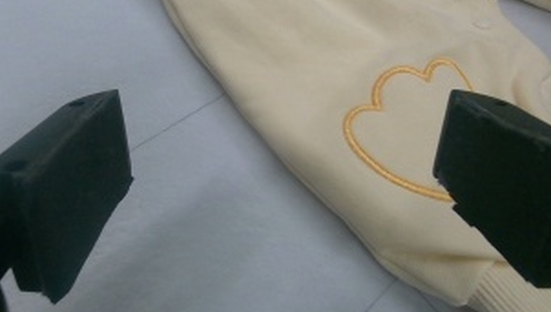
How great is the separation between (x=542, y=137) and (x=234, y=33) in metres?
0.116

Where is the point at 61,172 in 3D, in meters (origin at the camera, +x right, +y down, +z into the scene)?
(-0.039, 0.003, 0.069)

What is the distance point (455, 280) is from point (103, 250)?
0.359ft

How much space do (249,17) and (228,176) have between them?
0.066 metres

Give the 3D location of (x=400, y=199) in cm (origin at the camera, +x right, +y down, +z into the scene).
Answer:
(4.1, 1.4, 13.1)

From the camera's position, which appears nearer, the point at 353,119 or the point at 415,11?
the point at 353,119

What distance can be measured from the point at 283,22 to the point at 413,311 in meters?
0.117

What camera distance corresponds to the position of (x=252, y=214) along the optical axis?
13.8cm

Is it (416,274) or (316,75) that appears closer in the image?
(416,274)

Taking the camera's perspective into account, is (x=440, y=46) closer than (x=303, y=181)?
No

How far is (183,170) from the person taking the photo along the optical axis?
0.141 m

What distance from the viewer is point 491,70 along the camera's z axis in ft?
0.544

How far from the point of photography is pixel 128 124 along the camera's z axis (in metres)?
0.145

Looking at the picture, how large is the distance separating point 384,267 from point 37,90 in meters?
0.142

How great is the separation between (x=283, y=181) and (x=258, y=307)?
45 millimetres

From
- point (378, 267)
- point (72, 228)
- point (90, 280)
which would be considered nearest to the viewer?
point (72, 228)

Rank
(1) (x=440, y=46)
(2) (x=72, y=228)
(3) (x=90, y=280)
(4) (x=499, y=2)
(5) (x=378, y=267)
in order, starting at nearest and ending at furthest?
(2) (x=72, y=228) < (3) (x=90, y=280) < (5) (x=378, y=267) < (1) (x=440, y=46) < (4) (x=499, y=2)

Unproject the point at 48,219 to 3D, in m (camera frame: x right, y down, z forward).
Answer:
(-0.039, 0.011, 0.066)

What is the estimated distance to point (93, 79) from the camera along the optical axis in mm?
151

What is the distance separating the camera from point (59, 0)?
16.6cm

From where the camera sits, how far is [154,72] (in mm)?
158

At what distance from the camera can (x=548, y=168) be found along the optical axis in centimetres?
7.1

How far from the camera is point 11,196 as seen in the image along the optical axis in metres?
0.061
